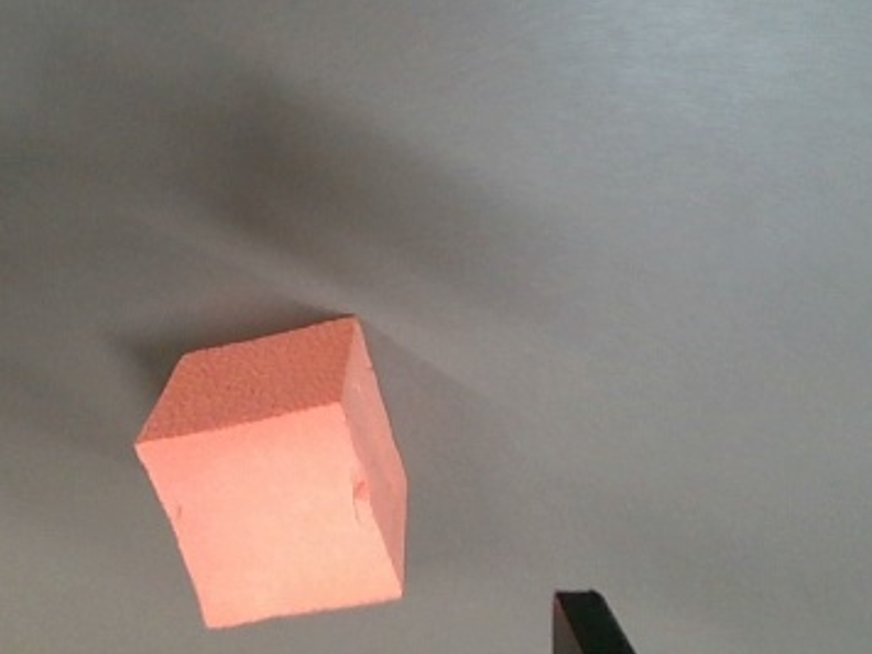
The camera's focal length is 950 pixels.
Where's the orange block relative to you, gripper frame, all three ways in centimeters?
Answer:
0.7 cm to the left, 0.4 cm up, 8.3 cm forward
